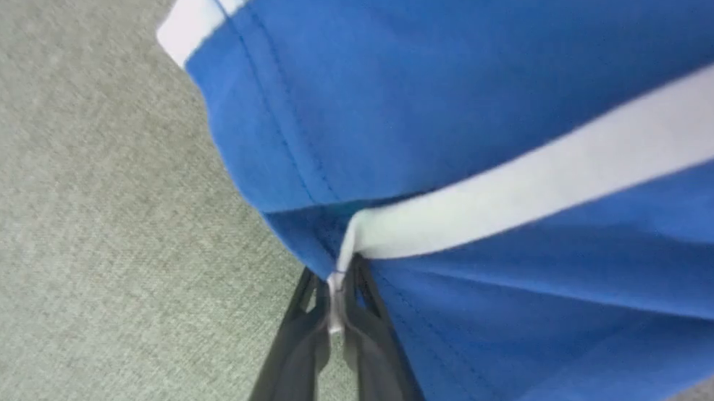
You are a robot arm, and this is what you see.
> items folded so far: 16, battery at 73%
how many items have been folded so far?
16 items
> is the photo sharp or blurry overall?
blurry
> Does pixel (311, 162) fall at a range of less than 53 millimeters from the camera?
no
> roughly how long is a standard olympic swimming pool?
an olympic swimming pool is 50 metres long.
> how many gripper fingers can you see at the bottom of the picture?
there are two gripper fingers.
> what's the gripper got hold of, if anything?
it's pinching a piece of blue fabric by its white stripe.
